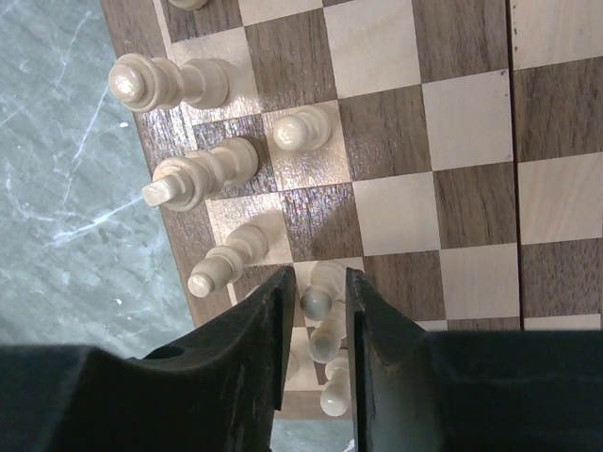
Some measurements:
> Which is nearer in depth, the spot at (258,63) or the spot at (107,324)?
The spot at (258,63).
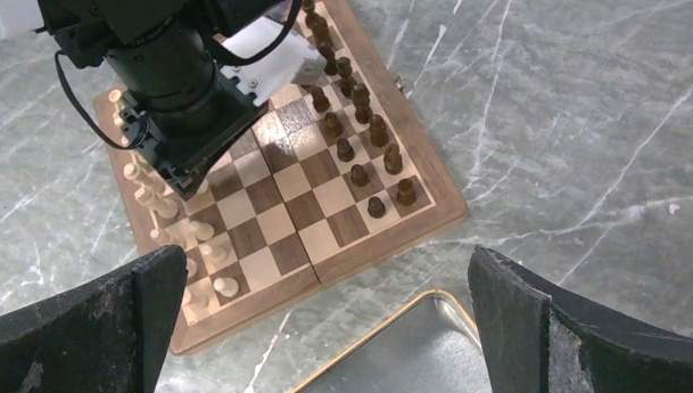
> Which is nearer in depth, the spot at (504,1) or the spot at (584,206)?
The spot at (584,206).
